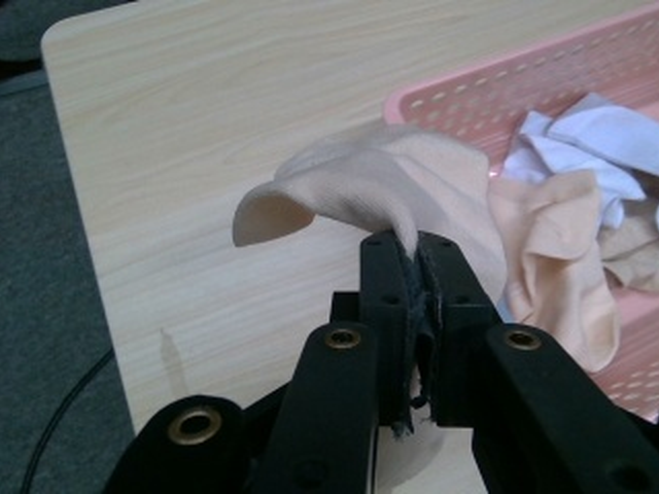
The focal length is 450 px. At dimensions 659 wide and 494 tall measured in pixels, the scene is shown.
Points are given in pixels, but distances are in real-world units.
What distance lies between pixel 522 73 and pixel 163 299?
0.906 ft

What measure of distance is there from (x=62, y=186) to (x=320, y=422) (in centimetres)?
114.6

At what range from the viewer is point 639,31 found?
11.50 inches

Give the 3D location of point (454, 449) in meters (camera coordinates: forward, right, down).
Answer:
(0.264, 0.076, 0.123)

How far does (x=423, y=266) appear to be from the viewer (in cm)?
10.3

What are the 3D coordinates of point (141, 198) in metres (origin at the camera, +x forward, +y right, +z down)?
(0.327, -0.132, -0.034)

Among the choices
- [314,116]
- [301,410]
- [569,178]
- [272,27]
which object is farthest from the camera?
[272,27]

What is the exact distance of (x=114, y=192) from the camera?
0.329 metres

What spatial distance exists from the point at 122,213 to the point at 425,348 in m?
0.290

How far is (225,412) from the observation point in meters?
0.062

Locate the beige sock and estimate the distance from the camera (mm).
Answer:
(384, 190), 127 mm

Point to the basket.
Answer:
[639,62]

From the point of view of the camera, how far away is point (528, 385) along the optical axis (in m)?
0.060

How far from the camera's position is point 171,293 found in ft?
0.990

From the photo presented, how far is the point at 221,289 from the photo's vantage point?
0.302 m

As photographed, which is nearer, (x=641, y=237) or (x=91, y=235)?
(x=641, y=237)

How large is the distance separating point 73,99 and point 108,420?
2.270ft

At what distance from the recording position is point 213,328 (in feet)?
0.961

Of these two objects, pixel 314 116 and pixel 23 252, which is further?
pixel 23 252
